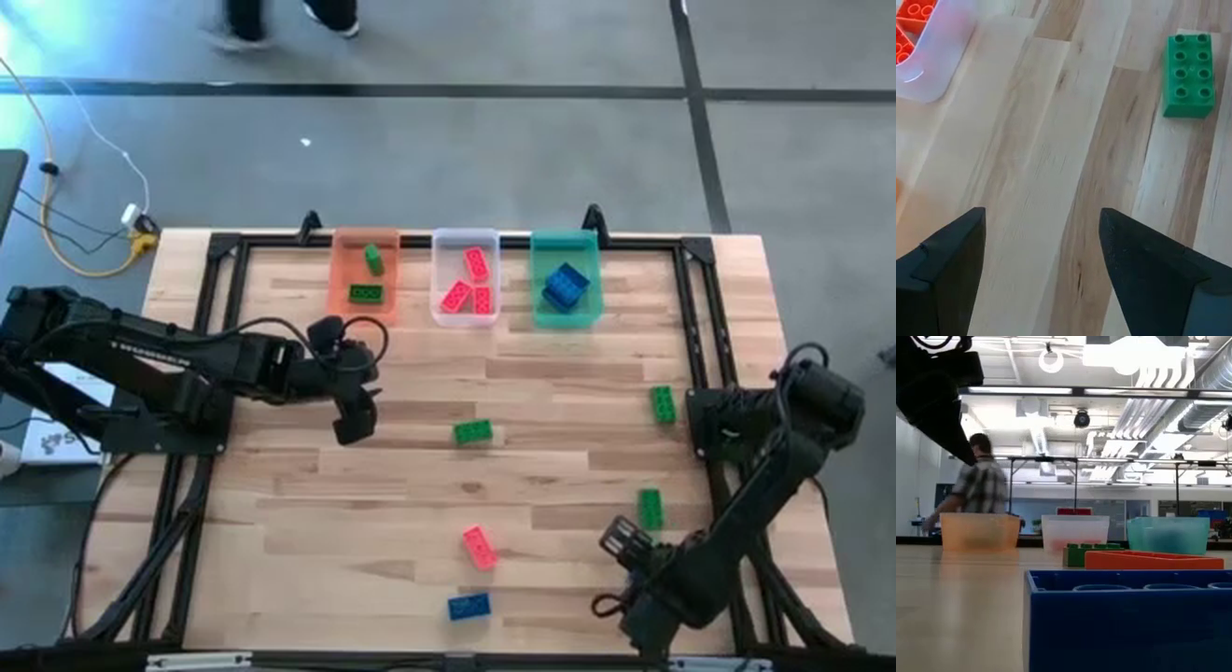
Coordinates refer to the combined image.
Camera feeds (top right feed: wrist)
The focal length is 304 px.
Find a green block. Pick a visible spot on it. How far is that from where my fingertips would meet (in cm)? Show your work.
Where the fingertips would meet: pixel (1048, 223), depth ≈ 11.0 cm
Green block: pixel (1188, 75), depth ≈ 22.4 cm
Forward = object depth − fingertip depth = 22.4 − 11.0 = 11.4 cm
Right of the fingertips ≈ 11.5 cm
Down from the fingertips ≈ -9.0 cm
Distance = √(forward² + right² + down²) = √(11.4² + 11.5² + (-9.0)²) = 18.5 cm
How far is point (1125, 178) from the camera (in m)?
0.228
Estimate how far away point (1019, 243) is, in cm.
22.7
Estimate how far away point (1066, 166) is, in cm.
24.0
